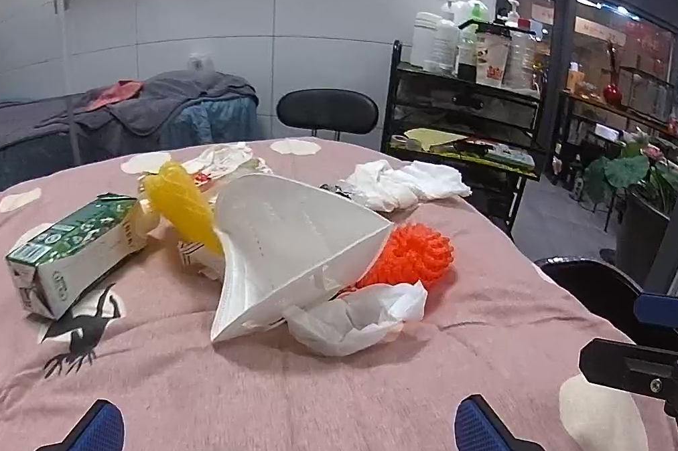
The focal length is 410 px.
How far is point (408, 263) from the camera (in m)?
0.286
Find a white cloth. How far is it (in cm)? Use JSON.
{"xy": [408, 185], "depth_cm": 38.4}
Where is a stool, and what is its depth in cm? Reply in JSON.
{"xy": [327, 111], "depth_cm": 113.4}
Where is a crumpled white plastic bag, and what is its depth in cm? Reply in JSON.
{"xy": [351, 318], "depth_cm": 23.6}
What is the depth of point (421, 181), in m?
0.398
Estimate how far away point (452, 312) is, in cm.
26.6
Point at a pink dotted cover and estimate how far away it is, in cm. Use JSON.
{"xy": [224, 412], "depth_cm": 19.0}
